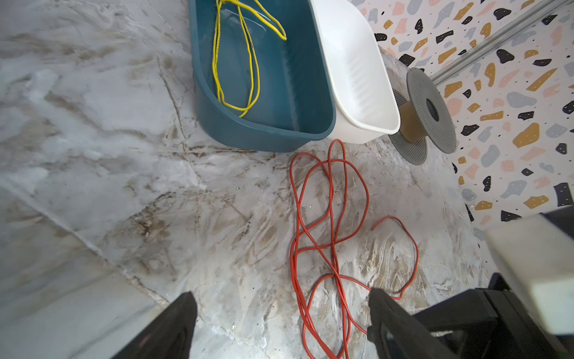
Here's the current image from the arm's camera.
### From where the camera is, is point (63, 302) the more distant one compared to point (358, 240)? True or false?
False.

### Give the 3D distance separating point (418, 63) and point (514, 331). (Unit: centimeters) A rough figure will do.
78 centimeters.

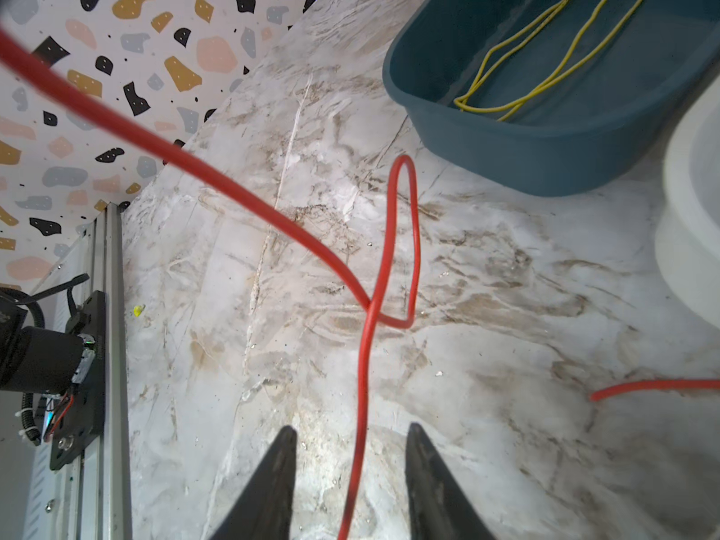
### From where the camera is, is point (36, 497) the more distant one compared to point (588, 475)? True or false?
True.

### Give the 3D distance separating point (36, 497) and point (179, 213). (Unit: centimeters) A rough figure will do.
32 centimeters.

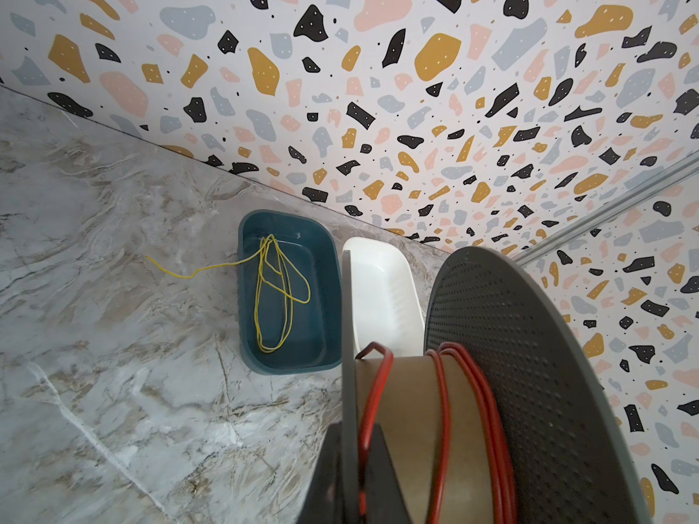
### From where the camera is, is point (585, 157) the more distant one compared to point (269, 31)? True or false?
True.

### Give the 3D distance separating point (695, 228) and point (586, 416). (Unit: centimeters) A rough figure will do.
88 centimeters.

